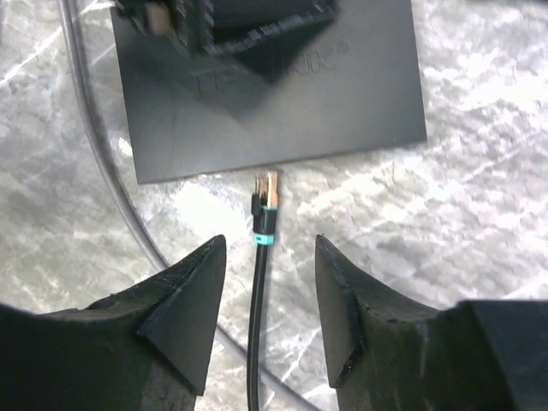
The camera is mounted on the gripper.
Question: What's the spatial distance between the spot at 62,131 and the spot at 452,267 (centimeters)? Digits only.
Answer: 26.1

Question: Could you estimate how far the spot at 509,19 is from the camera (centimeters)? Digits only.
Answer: 18.5

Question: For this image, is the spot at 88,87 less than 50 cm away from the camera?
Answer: yes

